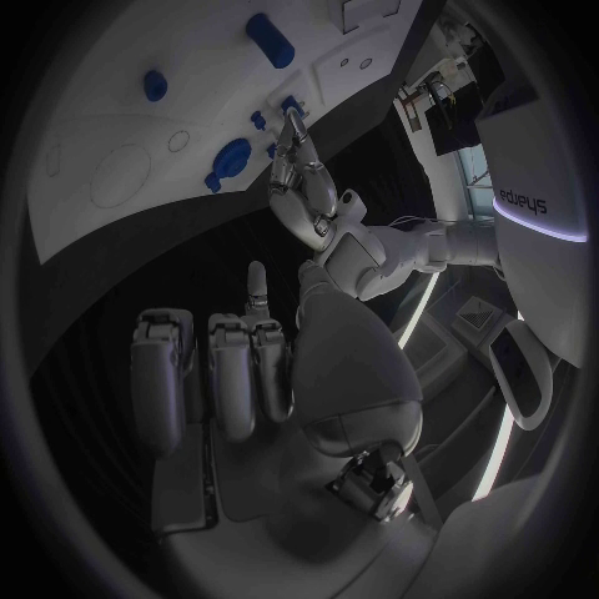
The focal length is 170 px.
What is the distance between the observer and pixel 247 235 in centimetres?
75.2

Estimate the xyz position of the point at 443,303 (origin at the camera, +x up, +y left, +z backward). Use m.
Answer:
(-0.053, -2.210, -1.936)

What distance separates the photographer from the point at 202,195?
23.6 centimetres

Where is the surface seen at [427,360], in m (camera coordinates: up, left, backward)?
(-0.650, -1.763, -1.787)

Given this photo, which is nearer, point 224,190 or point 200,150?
point 200,150

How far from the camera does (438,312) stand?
6.377ft

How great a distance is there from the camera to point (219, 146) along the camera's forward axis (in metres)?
0.167

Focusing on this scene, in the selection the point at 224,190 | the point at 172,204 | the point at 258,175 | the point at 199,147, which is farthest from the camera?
the point at 258,175

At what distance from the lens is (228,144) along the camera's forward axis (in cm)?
17.5

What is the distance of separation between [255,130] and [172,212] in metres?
0.161

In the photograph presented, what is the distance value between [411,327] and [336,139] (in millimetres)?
1578

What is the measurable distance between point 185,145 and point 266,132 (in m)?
0.137

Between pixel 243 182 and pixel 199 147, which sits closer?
pixel 199 147

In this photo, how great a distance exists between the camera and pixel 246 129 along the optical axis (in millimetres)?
173

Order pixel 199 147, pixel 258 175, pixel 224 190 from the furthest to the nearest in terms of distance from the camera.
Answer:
pixel 258 175 > pixel 224 190 > pixel 199 147

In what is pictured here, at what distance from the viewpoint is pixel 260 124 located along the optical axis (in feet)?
0.531

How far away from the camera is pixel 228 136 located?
163 mm

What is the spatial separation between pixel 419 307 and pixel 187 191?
78.25 inches

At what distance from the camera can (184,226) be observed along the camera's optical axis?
27.9 centimetres

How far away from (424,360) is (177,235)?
261.3 centimetres

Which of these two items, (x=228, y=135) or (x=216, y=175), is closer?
(x=228, y=135)

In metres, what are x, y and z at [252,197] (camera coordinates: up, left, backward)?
(0.247, 0.130, -0.464)

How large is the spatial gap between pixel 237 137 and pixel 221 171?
0.045 metres
